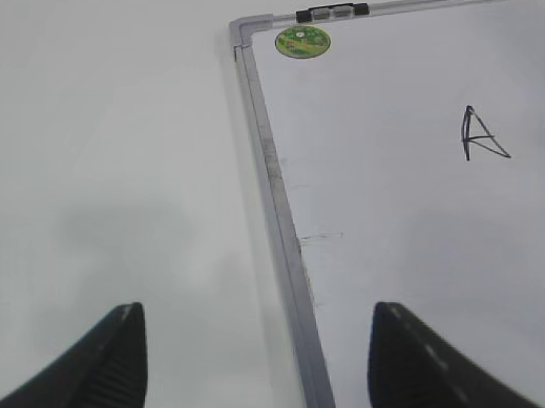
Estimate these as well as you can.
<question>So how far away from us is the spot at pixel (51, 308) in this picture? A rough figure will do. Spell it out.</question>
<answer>Thirty-four centimetres.</answer>
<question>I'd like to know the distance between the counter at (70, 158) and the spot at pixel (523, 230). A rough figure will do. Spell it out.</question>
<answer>Thirty-six centimetres.</answer>
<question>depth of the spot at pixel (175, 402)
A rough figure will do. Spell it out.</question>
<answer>Thirty centimetres.</answer>
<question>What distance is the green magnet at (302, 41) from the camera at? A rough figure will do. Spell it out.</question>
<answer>Fifty-two centimetres.</answer>
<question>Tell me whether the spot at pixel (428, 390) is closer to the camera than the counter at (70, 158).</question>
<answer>Yep.</answer>
